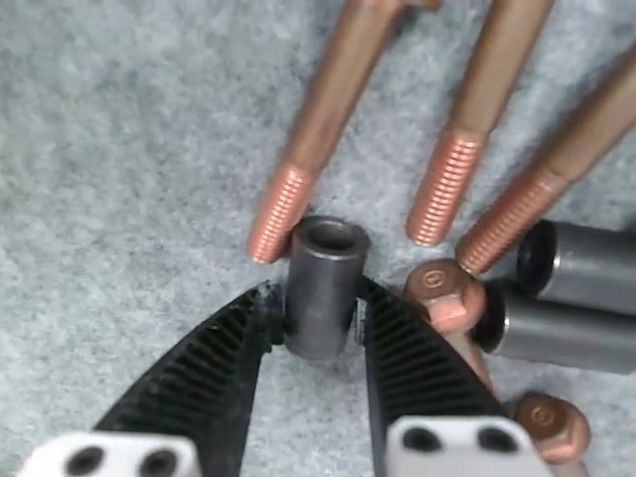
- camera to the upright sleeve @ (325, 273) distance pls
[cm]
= 11.8
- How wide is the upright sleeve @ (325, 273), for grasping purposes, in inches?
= 0.8
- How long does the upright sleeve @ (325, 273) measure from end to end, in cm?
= 4.1
